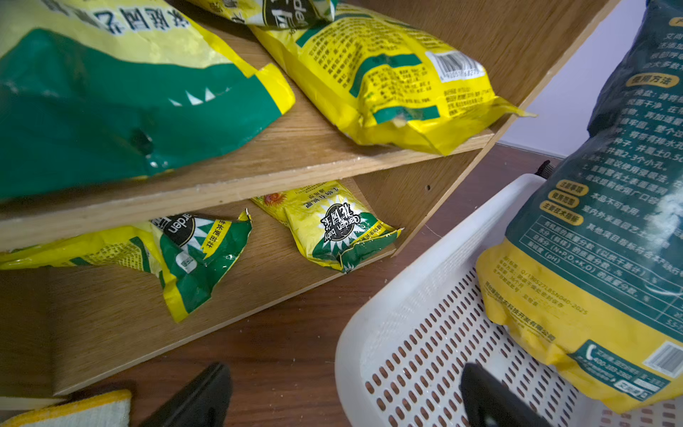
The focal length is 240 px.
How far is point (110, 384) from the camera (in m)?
0.17
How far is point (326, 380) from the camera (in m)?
0.21
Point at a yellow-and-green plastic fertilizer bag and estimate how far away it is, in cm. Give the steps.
Position in the image: (340, 235)
Opposite edges: (299, 252), (346, 188)
Apparent span = √((346 − 299)² + (252 − 188)²) = 79 px
True span ≈ 8.3 cm
Depth = focal length × true span / apparent span = 240 × 8.3 / 79 = 25.2 cm
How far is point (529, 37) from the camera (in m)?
0.14
